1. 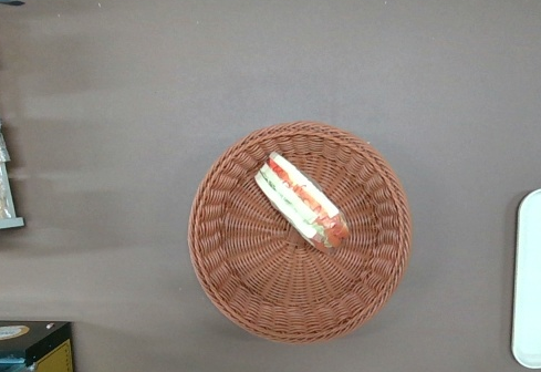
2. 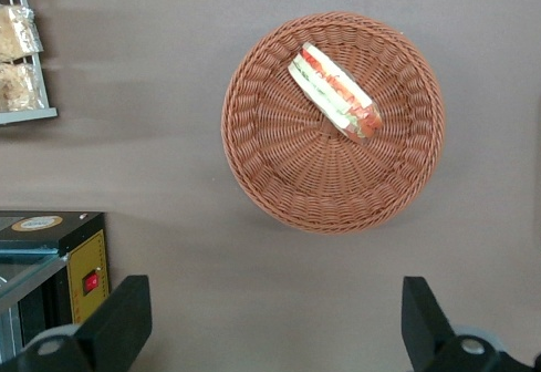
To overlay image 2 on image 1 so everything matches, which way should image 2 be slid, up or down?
down
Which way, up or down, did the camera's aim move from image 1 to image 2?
down
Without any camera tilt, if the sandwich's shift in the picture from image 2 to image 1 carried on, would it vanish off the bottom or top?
bottom
